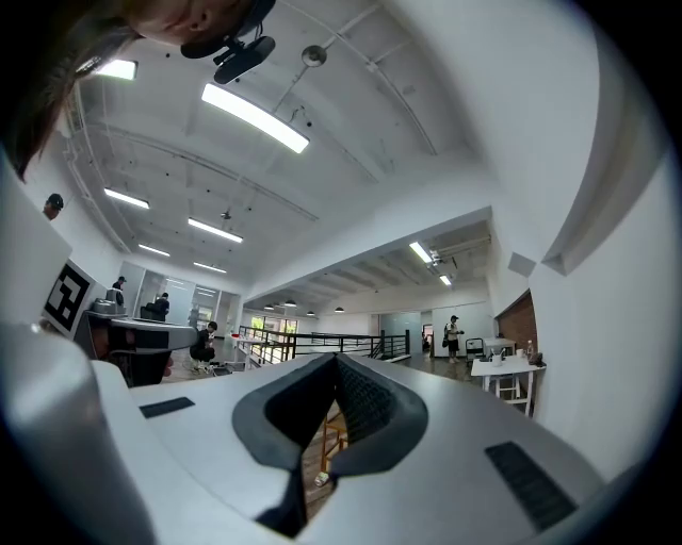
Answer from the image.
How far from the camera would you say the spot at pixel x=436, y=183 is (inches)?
59.5
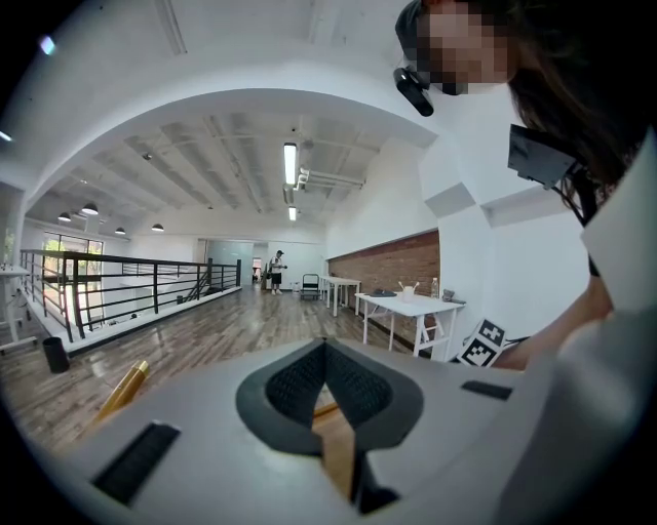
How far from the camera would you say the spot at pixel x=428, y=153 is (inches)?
41.8
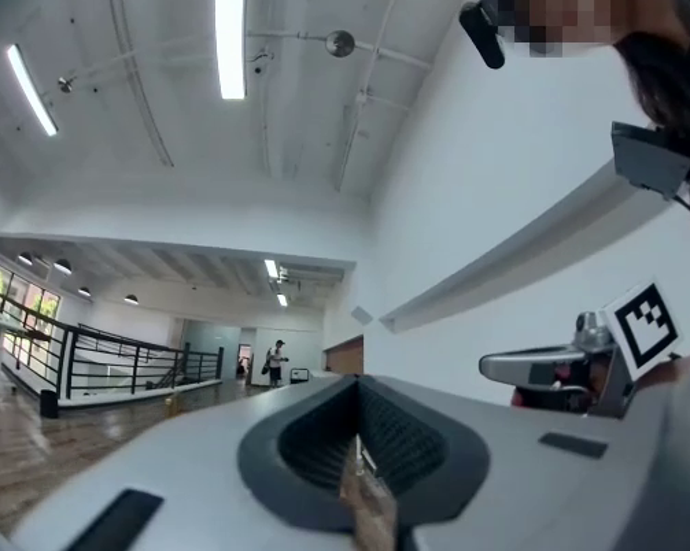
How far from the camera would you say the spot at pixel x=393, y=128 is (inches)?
68.7
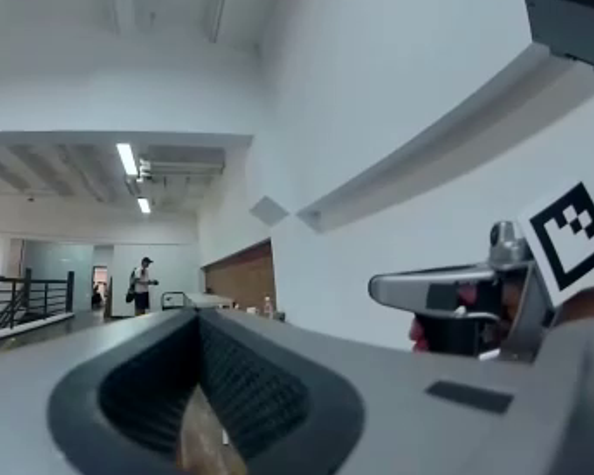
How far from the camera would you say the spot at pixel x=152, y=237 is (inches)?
240.2
